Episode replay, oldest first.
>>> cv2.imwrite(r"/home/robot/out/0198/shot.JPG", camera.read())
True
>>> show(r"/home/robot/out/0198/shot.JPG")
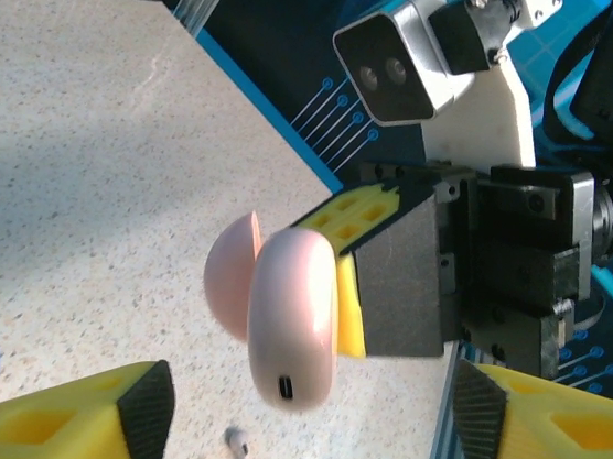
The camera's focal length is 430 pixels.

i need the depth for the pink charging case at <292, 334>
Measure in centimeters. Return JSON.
{"estimate_cm": 9.9}

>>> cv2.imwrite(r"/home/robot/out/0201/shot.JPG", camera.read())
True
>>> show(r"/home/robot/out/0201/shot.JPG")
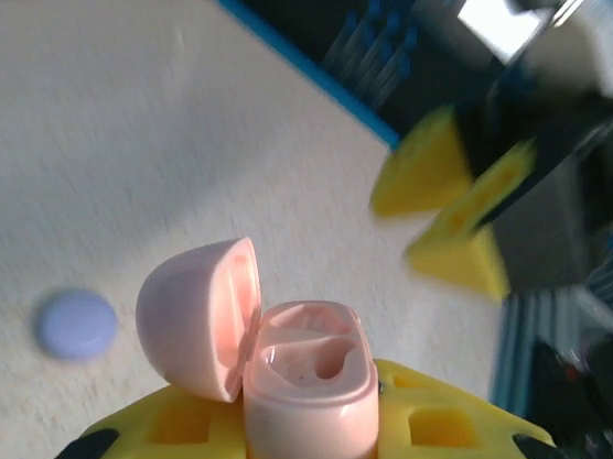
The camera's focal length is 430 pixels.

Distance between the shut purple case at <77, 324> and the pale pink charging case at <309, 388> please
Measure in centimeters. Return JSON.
{"estimate_cm": 28.5}

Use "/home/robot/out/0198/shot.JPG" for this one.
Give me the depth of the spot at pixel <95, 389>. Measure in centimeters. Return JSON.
{"estimate_cm": 7.6}

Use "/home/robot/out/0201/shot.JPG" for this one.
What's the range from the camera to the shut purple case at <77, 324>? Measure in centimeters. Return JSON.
{"estimate_cm": 29.2}

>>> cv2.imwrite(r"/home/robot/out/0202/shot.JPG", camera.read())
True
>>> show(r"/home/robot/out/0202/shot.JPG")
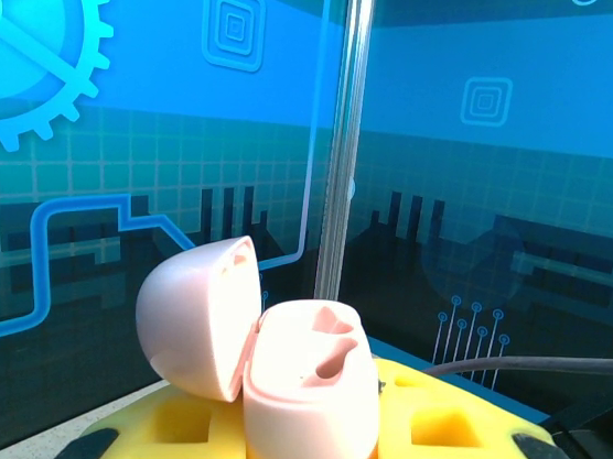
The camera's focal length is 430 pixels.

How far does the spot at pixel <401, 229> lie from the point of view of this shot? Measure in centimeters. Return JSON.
{"estimate_cm": 81.9}

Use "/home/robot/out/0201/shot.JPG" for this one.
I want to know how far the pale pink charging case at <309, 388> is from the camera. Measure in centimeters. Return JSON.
{"estimate_cm": 5.9}

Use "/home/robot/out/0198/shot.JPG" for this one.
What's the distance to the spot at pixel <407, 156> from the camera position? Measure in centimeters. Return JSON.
{"estimate_cm": 67.2}

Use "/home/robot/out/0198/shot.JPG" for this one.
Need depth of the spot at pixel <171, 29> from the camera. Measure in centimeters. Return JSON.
{"estimate_cm": 64.6}

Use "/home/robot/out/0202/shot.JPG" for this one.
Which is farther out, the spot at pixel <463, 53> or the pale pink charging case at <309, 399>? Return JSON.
{"estimate": "spot at pixel <463, 53>"}

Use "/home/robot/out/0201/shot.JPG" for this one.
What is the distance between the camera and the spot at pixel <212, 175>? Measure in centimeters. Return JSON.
{"estimate_cm": 46.2}

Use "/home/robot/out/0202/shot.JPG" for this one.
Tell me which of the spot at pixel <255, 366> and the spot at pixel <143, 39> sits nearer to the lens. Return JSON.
{"estimate": "spot at pixel <255, 366>"}

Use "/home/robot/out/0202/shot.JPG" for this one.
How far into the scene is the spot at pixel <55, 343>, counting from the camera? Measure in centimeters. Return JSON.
{"estimate_cm": 52.8}

